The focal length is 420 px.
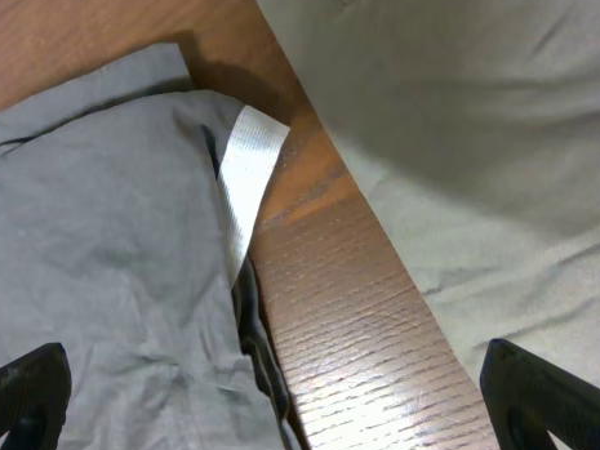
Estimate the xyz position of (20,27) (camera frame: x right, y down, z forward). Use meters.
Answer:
(-0.171, -0.121, 0.242)

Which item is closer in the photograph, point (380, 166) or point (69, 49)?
point (380, 166)

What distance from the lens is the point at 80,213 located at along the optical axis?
0.238 metres

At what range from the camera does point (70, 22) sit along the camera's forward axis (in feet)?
0.766

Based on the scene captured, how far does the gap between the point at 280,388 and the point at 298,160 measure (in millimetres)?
116

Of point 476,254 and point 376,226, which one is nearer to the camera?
point 476,254

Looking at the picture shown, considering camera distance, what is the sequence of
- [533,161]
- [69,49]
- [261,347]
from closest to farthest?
[533,161] < [261,347] < [69,49]

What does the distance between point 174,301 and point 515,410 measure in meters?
0.177

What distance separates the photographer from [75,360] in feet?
0.799

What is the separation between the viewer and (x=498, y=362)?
9.0 cm

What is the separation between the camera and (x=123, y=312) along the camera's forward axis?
9.24 inches

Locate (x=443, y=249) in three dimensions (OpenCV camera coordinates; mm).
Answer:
(60, 10, 181)

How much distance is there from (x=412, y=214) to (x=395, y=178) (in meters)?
0.017

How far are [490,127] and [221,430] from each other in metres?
0.198

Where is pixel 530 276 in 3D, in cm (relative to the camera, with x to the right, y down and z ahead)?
(9.2, 2.1, 17.3)

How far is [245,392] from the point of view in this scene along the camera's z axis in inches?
8.45

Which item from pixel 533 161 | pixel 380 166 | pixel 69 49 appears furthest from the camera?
pixel 69 49

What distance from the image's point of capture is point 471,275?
179 millimetres

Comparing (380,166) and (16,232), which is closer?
(380,166)

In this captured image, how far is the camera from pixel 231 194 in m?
0.210

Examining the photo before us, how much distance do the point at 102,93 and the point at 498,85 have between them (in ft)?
0.659

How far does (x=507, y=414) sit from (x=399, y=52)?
0.489 ft

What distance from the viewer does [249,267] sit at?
0.214 m
